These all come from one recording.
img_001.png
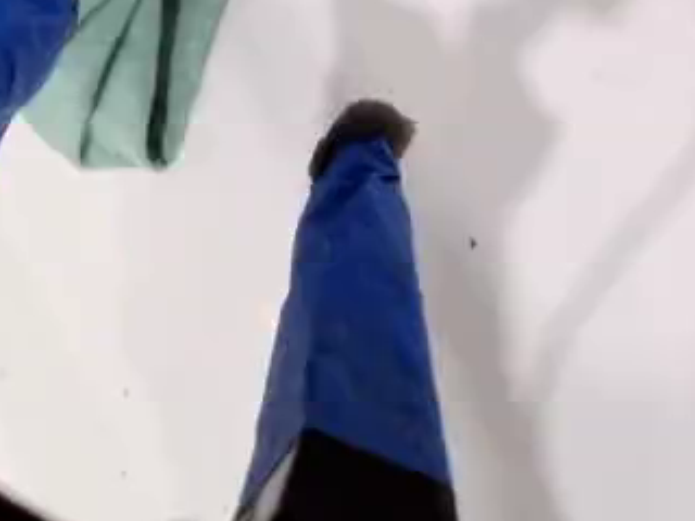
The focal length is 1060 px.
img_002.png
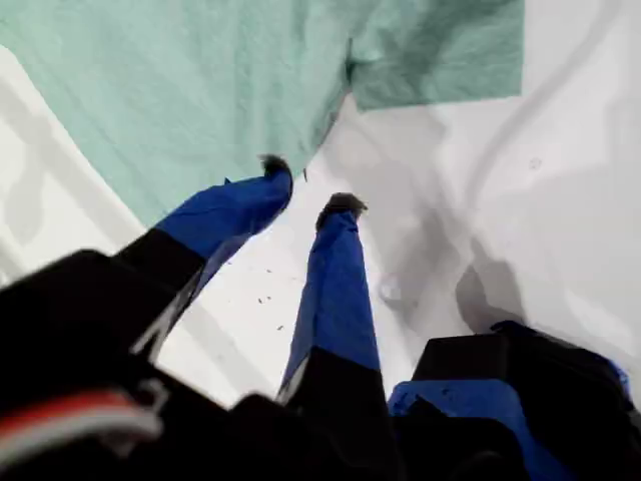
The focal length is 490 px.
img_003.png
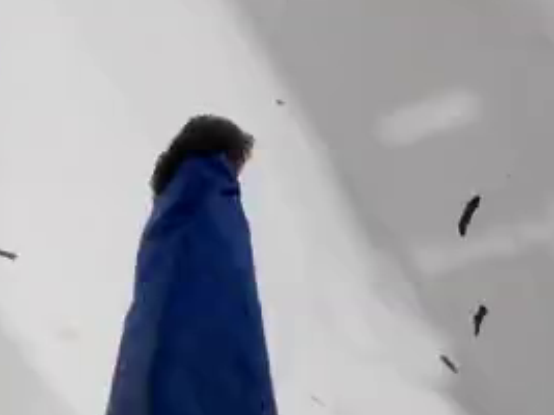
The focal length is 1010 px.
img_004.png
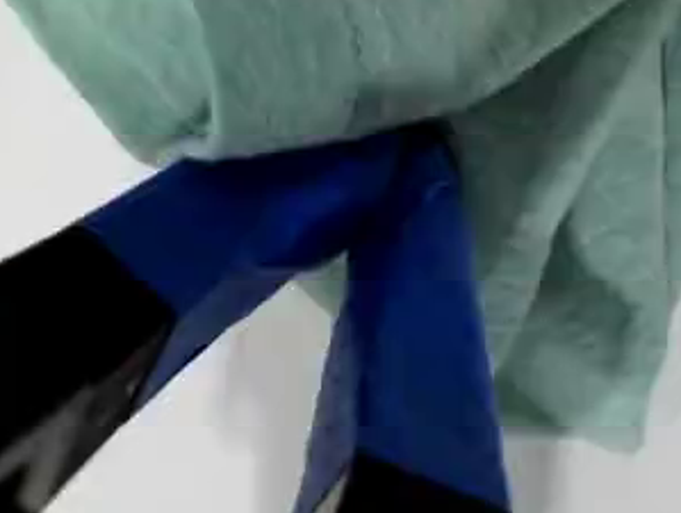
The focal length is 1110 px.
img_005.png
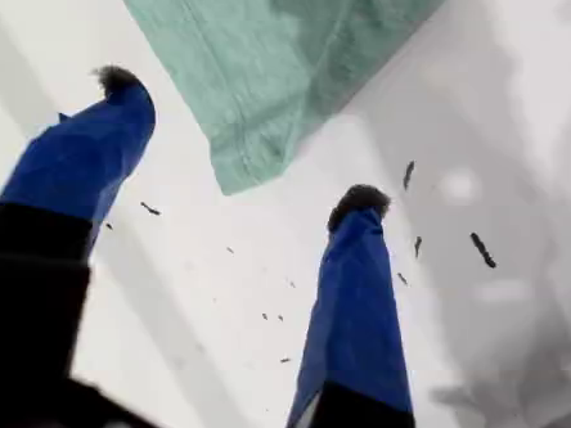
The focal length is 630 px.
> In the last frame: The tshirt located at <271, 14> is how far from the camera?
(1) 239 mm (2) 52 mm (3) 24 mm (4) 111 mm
1
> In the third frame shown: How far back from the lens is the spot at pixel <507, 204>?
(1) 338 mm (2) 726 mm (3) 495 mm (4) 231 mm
4
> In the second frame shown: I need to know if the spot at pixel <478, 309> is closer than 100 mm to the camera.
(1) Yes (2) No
2
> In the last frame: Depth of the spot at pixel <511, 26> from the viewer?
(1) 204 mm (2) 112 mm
1
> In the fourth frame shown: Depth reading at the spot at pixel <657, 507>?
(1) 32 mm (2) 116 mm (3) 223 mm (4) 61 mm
3
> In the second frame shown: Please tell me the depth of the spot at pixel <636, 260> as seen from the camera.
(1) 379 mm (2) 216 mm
2
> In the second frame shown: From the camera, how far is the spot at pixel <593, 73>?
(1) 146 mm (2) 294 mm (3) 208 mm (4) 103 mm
3
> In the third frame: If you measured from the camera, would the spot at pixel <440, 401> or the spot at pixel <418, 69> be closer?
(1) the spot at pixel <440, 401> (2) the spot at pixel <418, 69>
2
